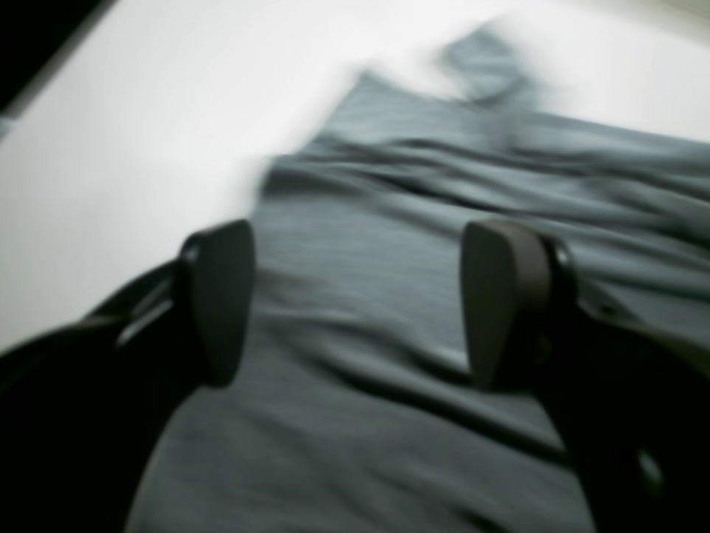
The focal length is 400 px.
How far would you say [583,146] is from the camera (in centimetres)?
34.6

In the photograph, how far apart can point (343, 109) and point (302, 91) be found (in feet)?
0.140

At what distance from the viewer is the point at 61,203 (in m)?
0.306

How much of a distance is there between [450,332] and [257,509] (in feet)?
0.530

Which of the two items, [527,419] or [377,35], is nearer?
[527,419]

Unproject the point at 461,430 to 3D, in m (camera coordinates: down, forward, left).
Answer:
(0.105, 0.254, -0.068)

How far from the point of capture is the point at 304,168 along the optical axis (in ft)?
1.089

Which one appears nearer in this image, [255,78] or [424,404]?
[424,404]

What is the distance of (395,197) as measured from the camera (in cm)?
32.1

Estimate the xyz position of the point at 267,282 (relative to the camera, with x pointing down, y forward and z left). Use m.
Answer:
(0.011, 0.287, 0.062)

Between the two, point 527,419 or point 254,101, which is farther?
point 254,101

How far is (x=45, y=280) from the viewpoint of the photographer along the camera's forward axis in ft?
0.918

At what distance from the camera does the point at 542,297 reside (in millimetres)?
74

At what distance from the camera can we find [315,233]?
0.306m

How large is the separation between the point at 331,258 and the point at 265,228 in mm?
56

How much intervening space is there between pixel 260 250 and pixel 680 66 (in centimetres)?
44.9

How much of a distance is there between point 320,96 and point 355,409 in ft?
0.890

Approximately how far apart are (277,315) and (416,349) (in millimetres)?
98

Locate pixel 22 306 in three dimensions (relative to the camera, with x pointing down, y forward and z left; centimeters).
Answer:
(2.7, 27.0, 22.3)

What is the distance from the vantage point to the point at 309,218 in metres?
0.312

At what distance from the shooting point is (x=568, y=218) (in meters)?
0.318
